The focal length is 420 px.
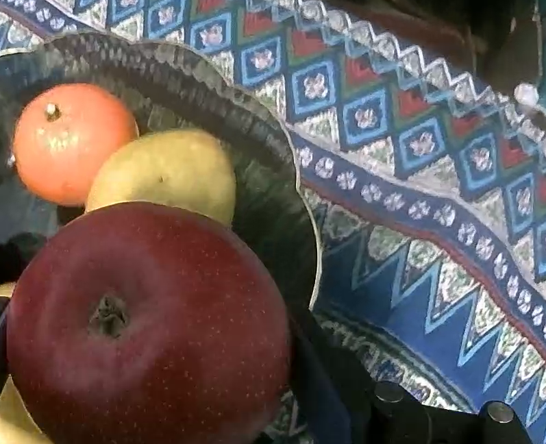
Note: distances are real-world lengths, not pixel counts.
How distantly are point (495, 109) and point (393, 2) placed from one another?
0.521 m

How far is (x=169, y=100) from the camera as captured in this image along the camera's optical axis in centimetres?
20.1

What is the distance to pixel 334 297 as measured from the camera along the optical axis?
0.623 ft

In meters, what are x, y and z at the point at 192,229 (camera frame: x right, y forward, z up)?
(-0.017, 0.090, -0.002)

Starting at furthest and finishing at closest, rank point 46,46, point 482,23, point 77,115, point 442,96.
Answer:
point 482,23, point 442,96, point 46,46, point 77,115

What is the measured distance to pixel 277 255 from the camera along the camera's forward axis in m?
0.166

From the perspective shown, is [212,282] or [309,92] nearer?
[212,282]

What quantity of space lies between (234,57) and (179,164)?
11.4 centimetres

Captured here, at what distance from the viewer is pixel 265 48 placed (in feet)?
0.799

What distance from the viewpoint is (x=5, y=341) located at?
0.083 meters

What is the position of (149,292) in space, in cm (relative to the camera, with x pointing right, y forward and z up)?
(-2.3, 7.7, -1.3)

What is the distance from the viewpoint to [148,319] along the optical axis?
74 millimetres

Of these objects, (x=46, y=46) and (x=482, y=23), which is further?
(x=482, y=23)

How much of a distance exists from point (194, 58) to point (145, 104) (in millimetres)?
37

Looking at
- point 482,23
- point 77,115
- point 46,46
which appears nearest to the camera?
point 77,115

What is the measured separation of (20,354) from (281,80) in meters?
0.205

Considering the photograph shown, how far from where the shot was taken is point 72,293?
0.078 meters

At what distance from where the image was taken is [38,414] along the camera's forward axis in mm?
75

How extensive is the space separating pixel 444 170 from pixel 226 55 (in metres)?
0.143

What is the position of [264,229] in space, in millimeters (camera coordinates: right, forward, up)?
(-4, 173, -3)

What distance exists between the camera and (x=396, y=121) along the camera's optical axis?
23.2 cm

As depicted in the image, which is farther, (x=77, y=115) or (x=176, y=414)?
(x=77, y=115)

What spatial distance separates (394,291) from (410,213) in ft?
0.134
